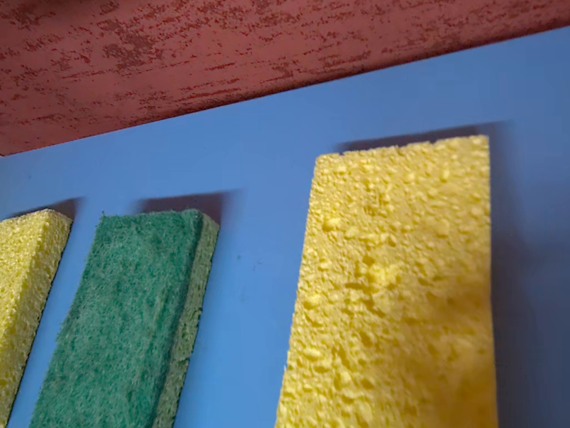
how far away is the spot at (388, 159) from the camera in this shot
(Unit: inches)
6.2 inches
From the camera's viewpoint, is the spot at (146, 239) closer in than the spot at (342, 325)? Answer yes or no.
no
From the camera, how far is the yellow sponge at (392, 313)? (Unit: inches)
5.1 inches
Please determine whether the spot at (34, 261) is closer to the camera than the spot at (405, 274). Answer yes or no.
no
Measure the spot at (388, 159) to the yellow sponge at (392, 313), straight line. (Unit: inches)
2.5 inches
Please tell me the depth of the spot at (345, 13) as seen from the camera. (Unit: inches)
13.0 inches
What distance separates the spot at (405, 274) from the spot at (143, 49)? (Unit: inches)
15.2 inches
